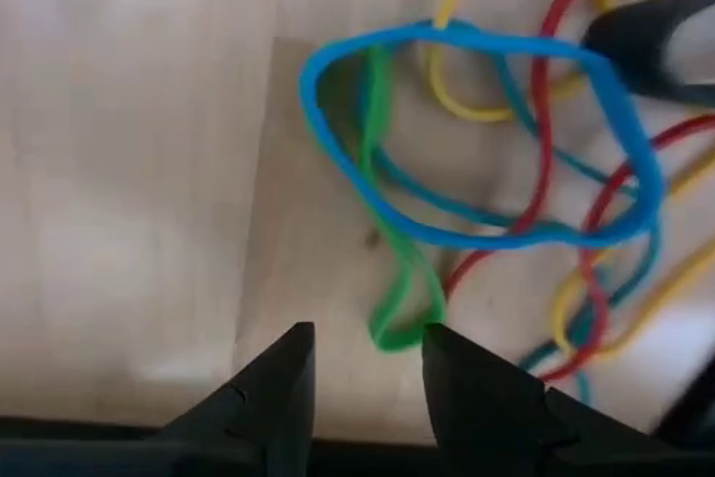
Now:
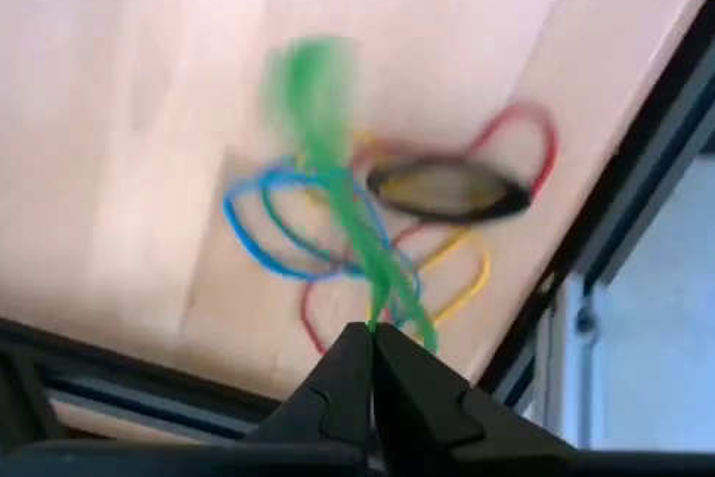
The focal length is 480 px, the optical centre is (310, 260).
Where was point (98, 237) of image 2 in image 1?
[53, 252]
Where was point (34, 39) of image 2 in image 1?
out of view
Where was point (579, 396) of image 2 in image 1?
out of view
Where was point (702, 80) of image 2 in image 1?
out of view
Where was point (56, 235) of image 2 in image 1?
out of view
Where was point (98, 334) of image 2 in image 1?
[98, 405]
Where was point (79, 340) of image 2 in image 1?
[69, 419]
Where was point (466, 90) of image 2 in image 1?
out of view
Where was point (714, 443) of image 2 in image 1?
out of view
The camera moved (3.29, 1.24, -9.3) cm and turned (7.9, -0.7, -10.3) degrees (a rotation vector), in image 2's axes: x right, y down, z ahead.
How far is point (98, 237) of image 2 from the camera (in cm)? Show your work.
Same point in image 1: (53, 252)
Lens distortion: small
Without the rotation = (53, 252) rotated by (-7.9, 0.7, 10.3) degrees = (60, 273)
Parallax in x = 60 − 98 = -38 px
Pixels from centre = 60 − 310 = -250 px
Depth = (focal length × move right − pixels from centre × move ahead) ÷ parallax = (480 × 3.29 − (-250) × (-9.3)) ÷ (-38) = (1579.2 − 2325) ÷ (-38) = -745.8 ÷ (-38) = 19.6 cm
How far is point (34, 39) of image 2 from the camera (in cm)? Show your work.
Same point in image 1: out of view, so can't triangulate
Depth ≈ 16.9 cm
